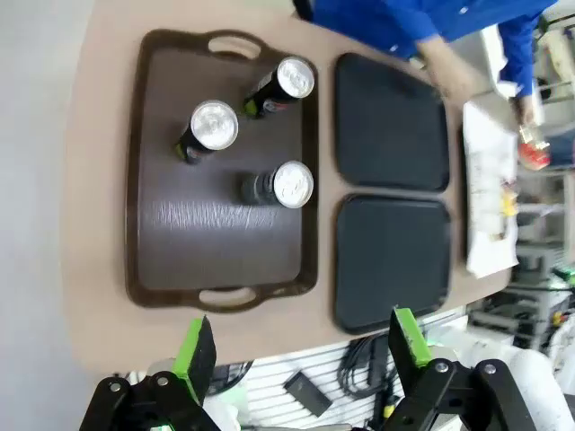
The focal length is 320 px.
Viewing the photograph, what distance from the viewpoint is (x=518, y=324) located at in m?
2.078

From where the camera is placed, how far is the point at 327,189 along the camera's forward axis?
21.38 inches

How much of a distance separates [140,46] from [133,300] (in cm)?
35.0

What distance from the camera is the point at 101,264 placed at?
0.376m

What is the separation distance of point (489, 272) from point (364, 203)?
1.584ft

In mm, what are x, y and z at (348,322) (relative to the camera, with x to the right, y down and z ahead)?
(101, 168, 580)

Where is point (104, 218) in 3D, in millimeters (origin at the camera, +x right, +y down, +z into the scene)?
(-247, -18, 375)

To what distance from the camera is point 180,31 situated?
38.6cm

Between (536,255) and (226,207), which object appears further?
(536,255)

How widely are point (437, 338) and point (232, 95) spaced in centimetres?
98.4

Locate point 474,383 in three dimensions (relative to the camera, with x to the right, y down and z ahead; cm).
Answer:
(5.7, 4.8, 8.4)

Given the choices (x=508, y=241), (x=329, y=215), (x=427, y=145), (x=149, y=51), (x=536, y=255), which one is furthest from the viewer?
(x=536, y=255)

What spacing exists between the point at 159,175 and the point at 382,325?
49.8cm

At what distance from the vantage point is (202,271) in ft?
1.457

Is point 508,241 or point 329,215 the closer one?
point 329,215

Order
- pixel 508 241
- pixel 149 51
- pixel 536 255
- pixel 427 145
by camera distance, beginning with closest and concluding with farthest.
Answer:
pixel 149 51 < pixel 427 145 < pixel 508 241 < pixel 536 255

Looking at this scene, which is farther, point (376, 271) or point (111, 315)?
point (376, 271)

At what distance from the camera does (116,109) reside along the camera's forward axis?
36.9 centimetres

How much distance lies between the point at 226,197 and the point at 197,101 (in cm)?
14.8

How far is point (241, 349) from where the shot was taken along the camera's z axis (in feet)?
1.586

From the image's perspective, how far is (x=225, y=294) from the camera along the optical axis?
1.513 feet

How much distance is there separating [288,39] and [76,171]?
1.299 feet

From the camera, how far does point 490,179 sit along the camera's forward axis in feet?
2.415
